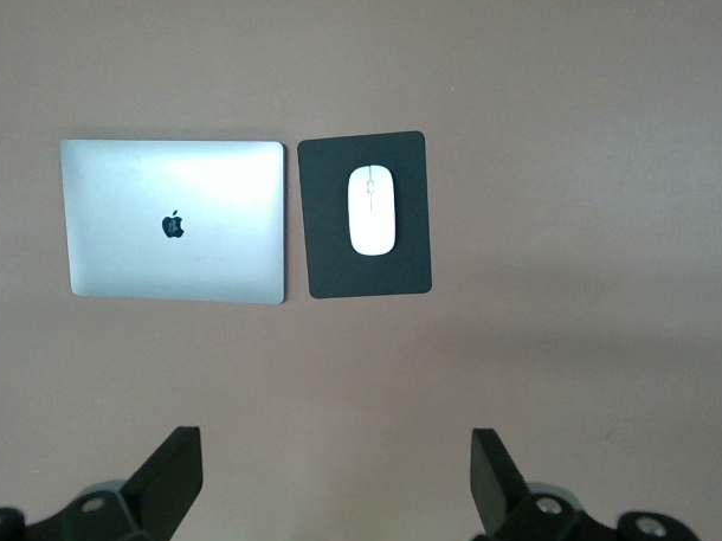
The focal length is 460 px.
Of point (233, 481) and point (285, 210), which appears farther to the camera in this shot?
point (233, 481)

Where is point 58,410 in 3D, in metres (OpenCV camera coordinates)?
(-0.452, 0.209, 0.679)

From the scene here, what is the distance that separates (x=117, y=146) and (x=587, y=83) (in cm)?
60.7

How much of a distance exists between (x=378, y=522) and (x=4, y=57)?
2.693ft

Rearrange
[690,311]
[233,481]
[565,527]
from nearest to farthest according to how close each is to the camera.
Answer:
[565,527] → [690,311] → [233,481]

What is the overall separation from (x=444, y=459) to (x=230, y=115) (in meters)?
0.55

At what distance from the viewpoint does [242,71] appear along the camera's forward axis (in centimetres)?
59.0

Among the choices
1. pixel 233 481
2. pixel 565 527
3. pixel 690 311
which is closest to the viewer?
pixel 565 527

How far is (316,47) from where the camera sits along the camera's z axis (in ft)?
1.90

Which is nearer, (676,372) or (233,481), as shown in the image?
(676,372)

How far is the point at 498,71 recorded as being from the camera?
0.57 metres

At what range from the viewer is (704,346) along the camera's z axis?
0.59 metres

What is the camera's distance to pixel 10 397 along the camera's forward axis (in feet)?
2.24

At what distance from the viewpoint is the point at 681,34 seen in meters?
0.54

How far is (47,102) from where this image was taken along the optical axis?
61.5 centimetres

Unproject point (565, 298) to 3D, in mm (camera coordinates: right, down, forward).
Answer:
(268, 37, 597)

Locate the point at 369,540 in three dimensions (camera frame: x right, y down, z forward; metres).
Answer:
(0.013, 0.400, 0.669)

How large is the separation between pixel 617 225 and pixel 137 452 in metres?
0.74

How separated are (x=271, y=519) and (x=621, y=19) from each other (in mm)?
817

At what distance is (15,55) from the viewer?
2.001 feet

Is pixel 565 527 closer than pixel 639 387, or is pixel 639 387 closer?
pixel 565 527

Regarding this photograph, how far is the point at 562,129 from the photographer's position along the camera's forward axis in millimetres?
569

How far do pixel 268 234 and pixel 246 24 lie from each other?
0.27 meters
